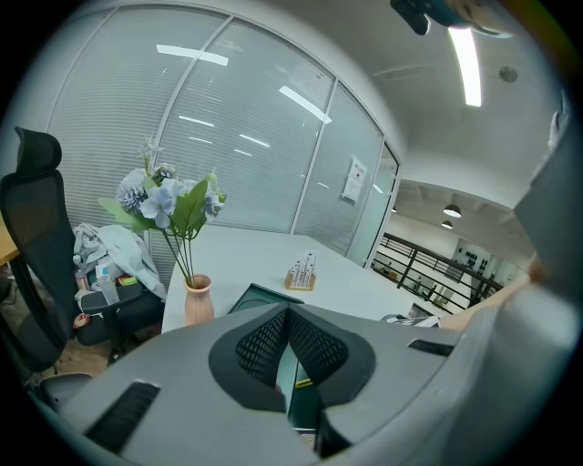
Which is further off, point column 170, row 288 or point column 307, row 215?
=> Point column 307, row 215
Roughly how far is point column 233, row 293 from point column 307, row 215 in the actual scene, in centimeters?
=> Roughly 105.3 cm
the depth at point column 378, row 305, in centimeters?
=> Roughly 48.0 cm
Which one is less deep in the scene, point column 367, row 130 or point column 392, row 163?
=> Point column 367, row 130
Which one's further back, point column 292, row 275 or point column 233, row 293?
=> Point column 292, row 275
